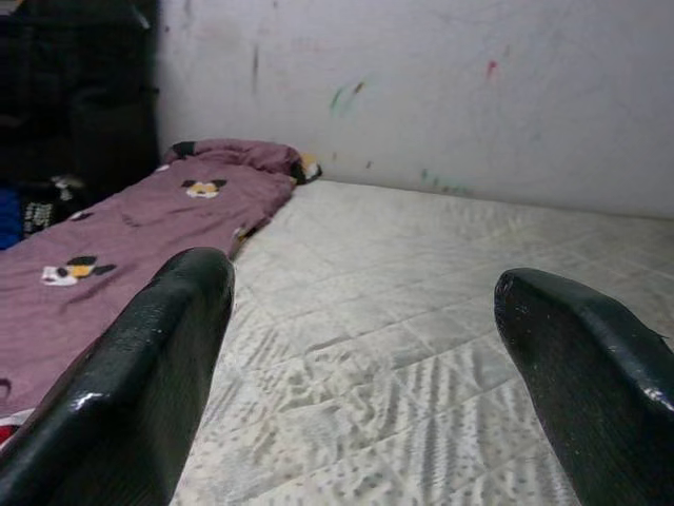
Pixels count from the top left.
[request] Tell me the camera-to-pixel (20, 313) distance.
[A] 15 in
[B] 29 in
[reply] B
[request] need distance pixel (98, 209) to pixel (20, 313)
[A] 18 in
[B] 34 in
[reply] A
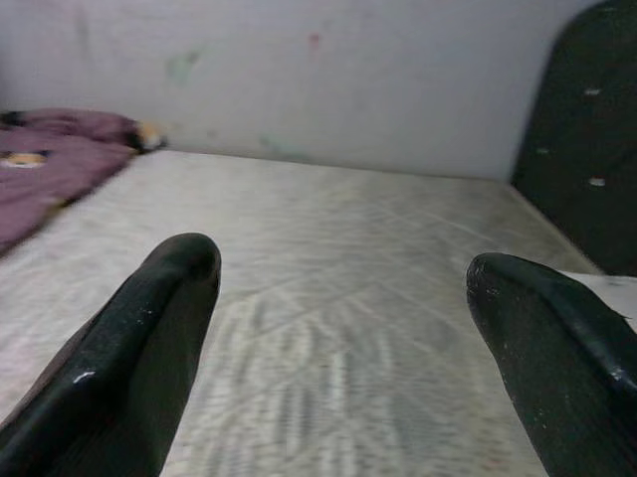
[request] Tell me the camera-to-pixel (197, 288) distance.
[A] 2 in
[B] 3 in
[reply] B
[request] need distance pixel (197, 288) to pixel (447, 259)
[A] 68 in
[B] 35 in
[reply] B
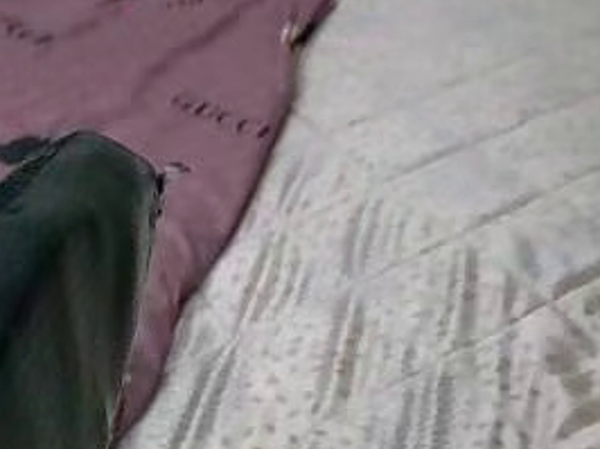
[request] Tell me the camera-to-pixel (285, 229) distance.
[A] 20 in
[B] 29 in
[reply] B
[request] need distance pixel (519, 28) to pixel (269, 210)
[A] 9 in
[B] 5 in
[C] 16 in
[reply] C
